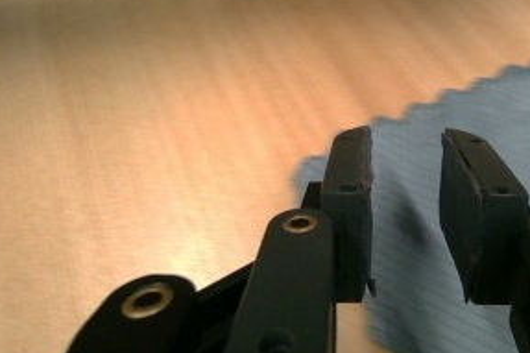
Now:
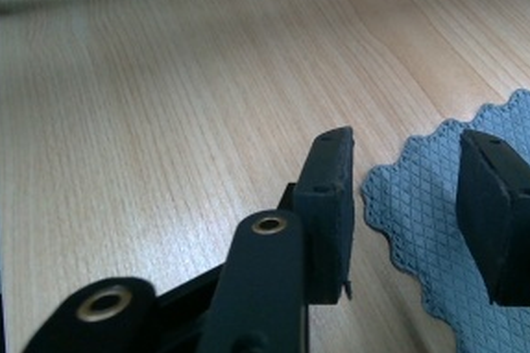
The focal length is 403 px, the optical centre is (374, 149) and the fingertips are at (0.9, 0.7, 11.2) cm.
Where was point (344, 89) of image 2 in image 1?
[282, 93]
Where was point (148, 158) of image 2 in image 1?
[93, 158]
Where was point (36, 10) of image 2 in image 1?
out of view
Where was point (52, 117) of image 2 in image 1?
[1, 118]
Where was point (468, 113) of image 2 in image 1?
[395, 112]
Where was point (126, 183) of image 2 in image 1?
[71, 184]
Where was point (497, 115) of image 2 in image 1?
[423, 113]
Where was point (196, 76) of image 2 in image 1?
[143, 81]
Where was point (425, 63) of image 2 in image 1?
[359, 69]
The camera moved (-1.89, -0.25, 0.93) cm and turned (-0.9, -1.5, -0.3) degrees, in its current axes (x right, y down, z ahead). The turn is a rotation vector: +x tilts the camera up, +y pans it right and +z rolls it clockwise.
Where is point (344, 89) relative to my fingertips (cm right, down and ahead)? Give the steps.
In image 1: (282, 93)
Lens distortion: small
Without the rotation = (282, 93) rotated by (0.9, 1.5, 0.3) degrees = (293, 86)
Shift in x = 293 - 344 = -51 px
Pixels from centre = 293 - 374 = -81 px
Depth = (focal length * move right - pixels from centre * move ahead) / shift = (403 * (-1.89) - (-81) * 0.93) / (-51) = (-761.67 - (-75.33)) / (-51) = -686.34 / (-51) = 13.5 cm
Right of the camera = (x - centre x) * depth / focal length = (344 - 374) * 13.5 / 403 = -1.0 cm
Down from the camera = (y - centre y) * depth / focal length = (89 - 149) * 13.5 / 403 = -2.0 cm
From the fingertips = (right, down, depth) - fingertips = (-1.0, -2.0, 13.5) - (0.9, 0.7, 11.2) = (-1.9, -2.7, 2.3) cm
Between the fingers? no
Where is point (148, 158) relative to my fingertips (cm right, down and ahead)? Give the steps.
In image 1: (93, 158)
Lens distortion: small
Without the rotation = (93, 158) rotated by (0.9, 1.5, 0.3) degrees = (108, 150)
Shift in x = 108 - 148 = -40 px
Pixels from centre = 108 - 374 = -266 px
Depth = (focal length * move right - pixels from centre * move ahead) / shift = (403 * (-1.89) - (-266) * 0.93) / (-40) = (-761.67 - (-247.38)) / (-40) = -514.29 / (-40) = 12.9 cm
Right of the camera = (x - centre x) * depth / focal length = (148 - 374) * 12.9 / 403 = -7.2 cm
Down from the camera = (y - centre y) * depth / focal length = (158 - 149) * 12.9 / 403 = 0.3 cm
From the fingertips = (right, down, depth) - fingertips = (-7.2, 0.3, 12.9) - (0.9, 0.7, 11.2) = (-8.1, -0.4, 1.7) cm
Between the fingers? no
